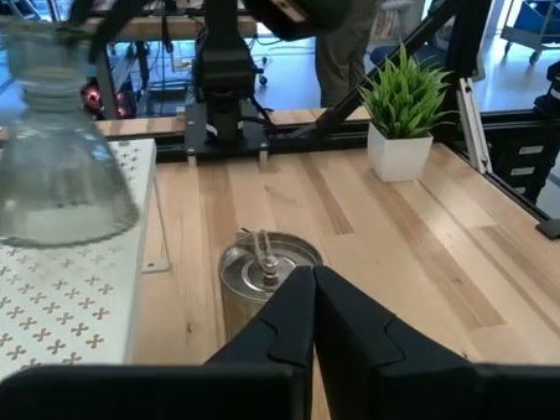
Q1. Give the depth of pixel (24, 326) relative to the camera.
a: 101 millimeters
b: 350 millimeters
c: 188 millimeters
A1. c

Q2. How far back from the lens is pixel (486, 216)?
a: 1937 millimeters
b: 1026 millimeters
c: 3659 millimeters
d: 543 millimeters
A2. d

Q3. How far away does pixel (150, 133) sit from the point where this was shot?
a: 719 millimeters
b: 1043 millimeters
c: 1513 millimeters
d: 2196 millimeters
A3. a

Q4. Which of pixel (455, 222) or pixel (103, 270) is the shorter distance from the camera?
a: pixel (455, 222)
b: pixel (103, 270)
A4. b

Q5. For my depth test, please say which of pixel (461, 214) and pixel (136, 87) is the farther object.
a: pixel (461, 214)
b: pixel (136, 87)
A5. b

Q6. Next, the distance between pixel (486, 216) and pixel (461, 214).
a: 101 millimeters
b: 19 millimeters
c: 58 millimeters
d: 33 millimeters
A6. d

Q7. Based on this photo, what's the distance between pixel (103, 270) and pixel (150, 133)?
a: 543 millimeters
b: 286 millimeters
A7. a

